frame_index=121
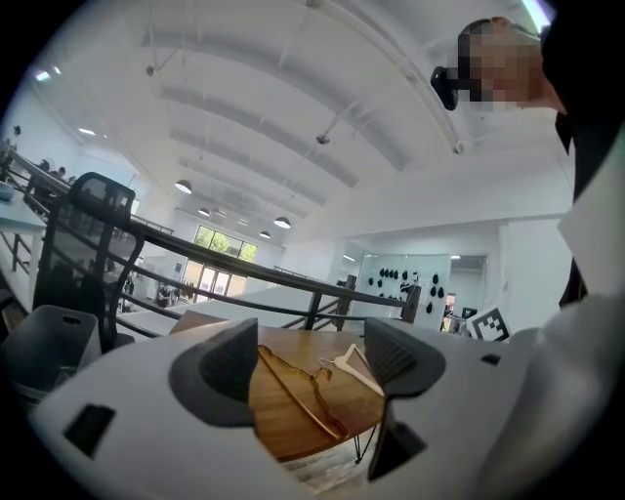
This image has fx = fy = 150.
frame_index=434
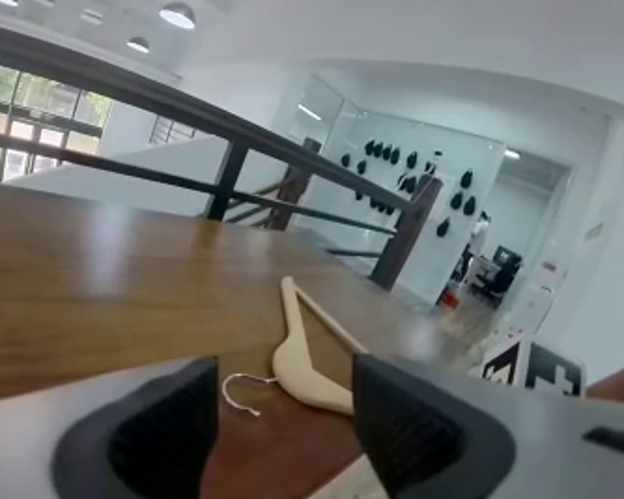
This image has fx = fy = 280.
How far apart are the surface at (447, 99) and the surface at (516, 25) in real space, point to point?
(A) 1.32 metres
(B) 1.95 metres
(B) 1.95 metres
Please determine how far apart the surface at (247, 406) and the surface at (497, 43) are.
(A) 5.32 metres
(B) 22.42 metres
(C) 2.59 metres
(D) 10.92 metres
(C) 2.59 metres
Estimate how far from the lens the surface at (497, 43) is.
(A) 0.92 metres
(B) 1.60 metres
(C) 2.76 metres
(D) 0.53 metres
(B) 1.60 metres
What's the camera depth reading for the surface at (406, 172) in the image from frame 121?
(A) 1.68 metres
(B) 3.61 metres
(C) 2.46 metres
(C) 2.46 metres
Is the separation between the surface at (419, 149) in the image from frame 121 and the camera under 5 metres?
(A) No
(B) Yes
(B) Yes
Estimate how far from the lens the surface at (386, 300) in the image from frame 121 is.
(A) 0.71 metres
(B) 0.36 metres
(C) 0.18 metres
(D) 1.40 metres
(D) 1.40 metres
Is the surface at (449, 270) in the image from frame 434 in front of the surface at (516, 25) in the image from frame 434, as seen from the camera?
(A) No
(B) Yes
(A) No
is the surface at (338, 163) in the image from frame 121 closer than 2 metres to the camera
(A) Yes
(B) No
(B) No
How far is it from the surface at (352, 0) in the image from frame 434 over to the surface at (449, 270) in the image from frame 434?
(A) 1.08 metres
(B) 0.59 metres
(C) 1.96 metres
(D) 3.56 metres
(D) 3.56 metres
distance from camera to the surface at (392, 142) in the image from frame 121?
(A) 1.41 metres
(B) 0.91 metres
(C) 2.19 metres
(C) 2.19 metres
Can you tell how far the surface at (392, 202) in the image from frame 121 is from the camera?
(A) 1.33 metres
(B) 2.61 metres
(B) 2.61 metres
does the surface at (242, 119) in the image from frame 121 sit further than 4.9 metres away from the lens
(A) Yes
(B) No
(B) No
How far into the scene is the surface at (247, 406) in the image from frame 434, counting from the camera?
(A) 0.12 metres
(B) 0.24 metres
(B) 0.24 metres
